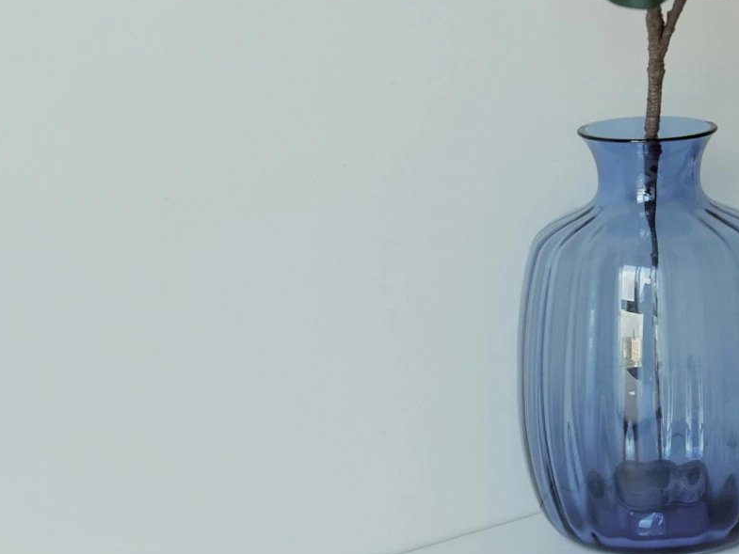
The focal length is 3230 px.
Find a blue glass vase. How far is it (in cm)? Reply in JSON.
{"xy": [651, 353], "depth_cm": 135.7}
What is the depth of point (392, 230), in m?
1.40
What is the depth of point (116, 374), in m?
1.32
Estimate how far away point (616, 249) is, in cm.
136.5
